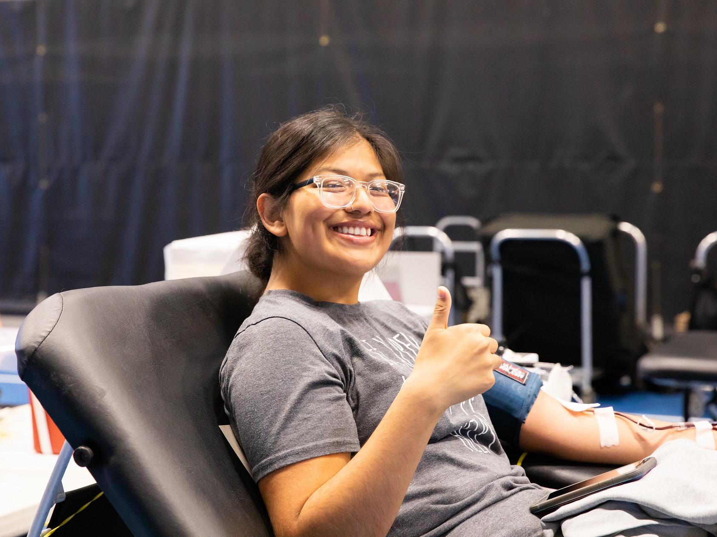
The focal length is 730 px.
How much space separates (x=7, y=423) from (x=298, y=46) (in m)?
4.45

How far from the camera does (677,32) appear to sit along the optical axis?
469 centimetres

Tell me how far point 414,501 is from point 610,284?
300 cm

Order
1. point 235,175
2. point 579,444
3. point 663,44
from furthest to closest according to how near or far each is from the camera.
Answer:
point 235,175
point 663,44
point 579,444

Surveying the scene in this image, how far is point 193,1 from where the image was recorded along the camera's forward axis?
18.7 ft

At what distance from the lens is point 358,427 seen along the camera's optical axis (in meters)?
1.07

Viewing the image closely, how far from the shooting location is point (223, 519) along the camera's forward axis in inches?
36.2

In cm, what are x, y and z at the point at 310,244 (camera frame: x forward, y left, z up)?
(118, 8, 4)

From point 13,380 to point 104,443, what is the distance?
98 cm

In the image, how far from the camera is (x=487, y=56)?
16.8 feet

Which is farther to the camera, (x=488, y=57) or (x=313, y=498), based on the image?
(x=488, y=57)

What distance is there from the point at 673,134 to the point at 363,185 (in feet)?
13.7

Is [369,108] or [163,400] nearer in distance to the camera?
[163,400]

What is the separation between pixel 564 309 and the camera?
12.6 ft

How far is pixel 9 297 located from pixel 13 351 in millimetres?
5368

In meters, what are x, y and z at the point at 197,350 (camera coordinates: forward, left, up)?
(1.14, 0.25, -0.13)

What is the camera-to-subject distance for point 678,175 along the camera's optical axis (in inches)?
187

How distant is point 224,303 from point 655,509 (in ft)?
2.46

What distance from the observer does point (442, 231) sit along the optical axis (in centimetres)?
526

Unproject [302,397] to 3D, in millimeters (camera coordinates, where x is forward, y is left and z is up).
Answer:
(944, 72, -167)

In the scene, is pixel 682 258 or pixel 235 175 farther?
pixel 235 175

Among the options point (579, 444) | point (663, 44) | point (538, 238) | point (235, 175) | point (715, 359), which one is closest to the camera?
point (579, 444)

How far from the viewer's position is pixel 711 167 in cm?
471
